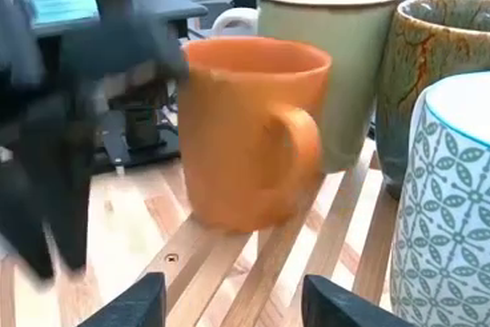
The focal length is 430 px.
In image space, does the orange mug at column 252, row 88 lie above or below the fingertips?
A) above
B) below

A)

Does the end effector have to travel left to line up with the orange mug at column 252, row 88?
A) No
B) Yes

A)

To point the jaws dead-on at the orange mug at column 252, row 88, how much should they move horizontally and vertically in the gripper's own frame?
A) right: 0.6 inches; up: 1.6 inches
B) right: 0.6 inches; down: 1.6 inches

A)

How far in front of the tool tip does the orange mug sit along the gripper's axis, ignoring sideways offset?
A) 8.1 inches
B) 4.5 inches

B)

